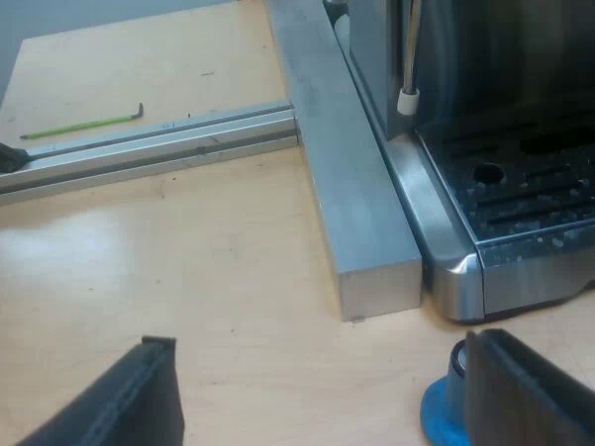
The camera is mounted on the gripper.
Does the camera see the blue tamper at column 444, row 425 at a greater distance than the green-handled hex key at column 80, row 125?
no
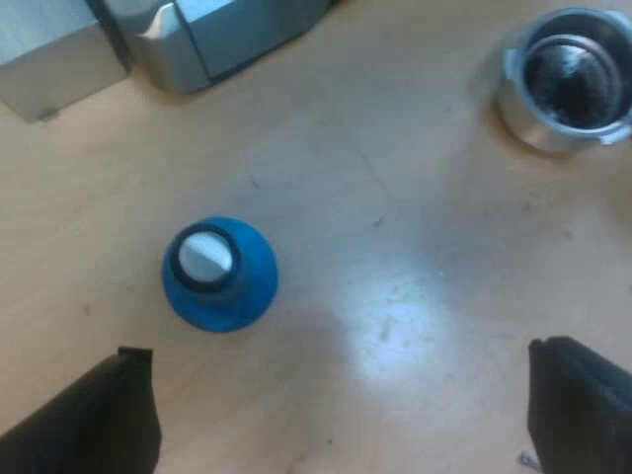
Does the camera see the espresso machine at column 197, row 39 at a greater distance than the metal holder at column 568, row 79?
no
